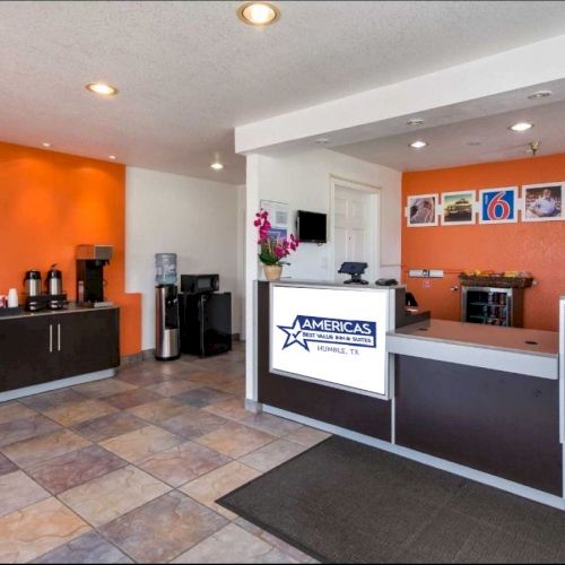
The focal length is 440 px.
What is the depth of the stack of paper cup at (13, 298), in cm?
445.3
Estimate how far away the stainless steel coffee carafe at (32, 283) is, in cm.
476.2
